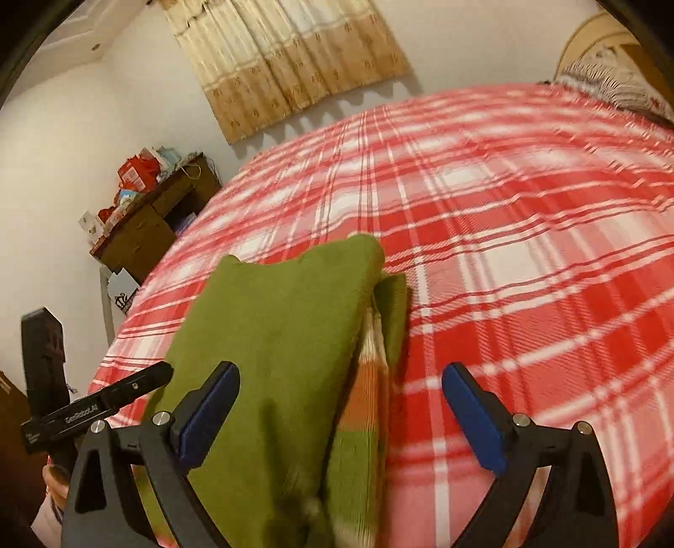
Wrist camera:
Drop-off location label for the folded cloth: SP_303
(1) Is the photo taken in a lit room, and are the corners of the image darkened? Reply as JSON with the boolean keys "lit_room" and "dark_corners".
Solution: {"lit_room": true, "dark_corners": true}
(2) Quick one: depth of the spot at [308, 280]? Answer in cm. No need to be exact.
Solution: roughly 18 centimetres
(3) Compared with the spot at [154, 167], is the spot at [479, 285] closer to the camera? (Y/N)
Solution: Y
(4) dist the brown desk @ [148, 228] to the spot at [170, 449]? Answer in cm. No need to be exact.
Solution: roughly 172 centimetres
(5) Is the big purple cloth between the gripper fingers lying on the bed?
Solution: The cloth is green, not purple.
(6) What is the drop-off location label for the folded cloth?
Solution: The drop-off location label for the folded cloth is SP_303.
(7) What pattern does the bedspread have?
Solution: Red and white plaid
